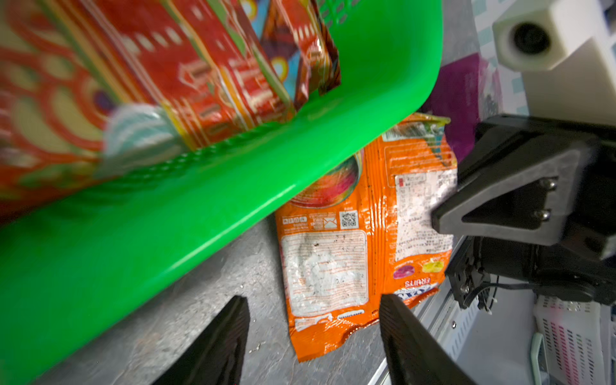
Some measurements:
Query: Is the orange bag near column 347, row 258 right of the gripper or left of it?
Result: right
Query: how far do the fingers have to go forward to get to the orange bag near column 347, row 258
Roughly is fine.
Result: 51 mm
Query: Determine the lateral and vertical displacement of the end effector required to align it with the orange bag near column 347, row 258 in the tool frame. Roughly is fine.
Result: right 26 mm, then down 22 mm
